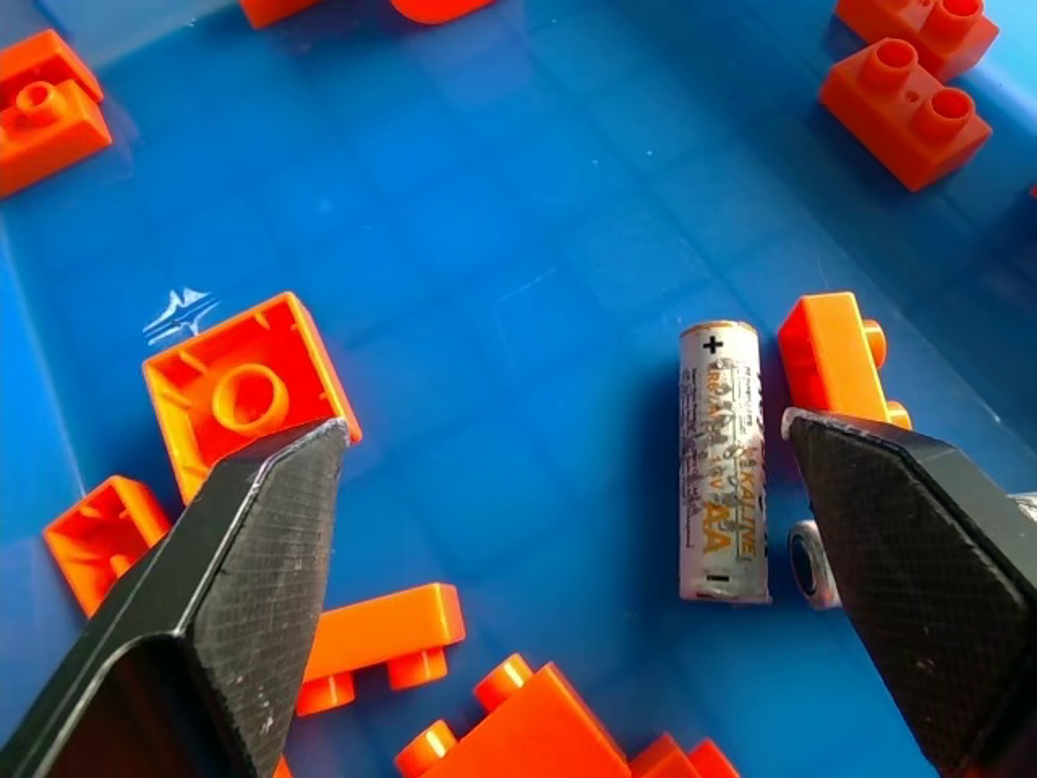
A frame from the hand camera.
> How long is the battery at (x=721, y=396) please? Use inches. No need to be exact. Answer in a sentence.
Measured end to end, the battery at (x=721, y=396) is approximately 2 in.
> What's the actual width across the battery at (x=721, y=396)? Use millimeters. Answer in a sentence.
The real-world width of the battery at (x=721, y=396) is close to 13 mm.
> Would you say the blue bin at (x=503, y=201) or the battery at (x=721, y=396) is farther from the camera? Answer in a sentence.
Of the blue bin at (x=503, y=201) and the battery at (x=721, y=396), the more remote from the camera is the blue bin.
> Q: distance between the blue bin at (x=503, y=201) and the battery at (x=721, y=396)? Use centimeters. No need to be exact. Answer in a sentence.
Going straight from the blue bin at (x=503, y=201) to the battery at (x=721, y=396) covers 7 cm.
